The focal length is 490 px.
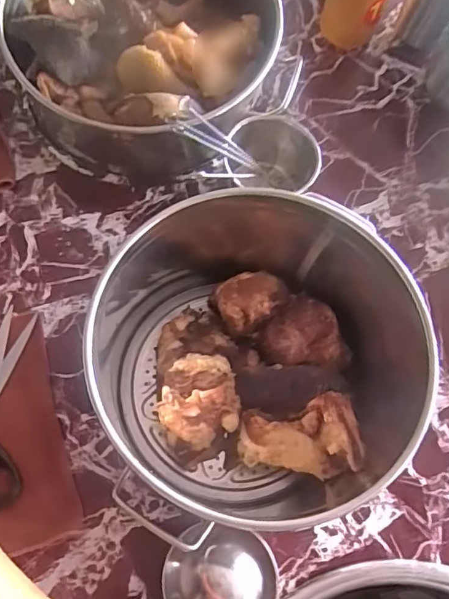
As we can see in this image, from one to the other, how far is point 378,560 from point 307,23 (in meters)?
0.769

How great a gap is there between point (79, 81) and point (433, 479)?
663 mm

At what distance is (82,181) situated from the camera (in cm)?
67.1

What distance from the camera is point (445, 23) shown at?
770mm

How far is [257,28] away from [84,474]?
62.7cm

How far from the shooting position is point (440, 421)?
0.598 m

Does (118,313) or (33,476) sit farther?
(118,313)

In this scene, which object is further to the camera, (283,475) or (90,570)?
(283,475)

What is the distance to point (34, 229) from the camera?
2.081 ft

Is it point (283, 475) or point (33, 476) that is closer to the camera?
point (33, 476)

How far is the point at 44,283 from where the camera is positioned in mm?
607

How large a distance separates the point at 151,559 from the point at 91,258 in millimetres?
369

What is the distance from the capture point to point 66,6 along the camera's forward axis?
0.659 m

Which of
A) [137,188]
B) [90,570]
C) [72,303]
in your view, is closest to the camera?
[90,570]

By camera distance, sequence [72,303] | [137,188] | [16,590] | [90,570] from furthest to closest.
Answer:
[137,188]
[72,303]
[90,570]
[16,590]

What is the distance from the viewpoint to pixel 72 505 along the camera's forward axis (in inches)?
20.28

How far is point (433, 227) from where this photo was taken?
0.703 m

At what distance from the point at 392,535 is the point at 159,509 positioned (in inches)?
10.38

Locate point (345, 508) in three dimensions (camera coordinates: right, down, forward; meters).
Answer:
(0.113, 0.198, 0.452)

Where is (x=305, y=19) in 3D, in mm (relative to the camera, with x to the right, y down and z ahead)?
(123, -434, 820)

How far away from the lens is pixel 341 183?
2.327ft

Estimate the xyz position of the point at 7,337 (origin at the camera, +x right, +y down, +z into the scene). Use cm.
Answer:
(-26.5, 4.8, 57.3)

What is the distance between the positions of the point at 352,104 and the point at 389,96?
5.9cm
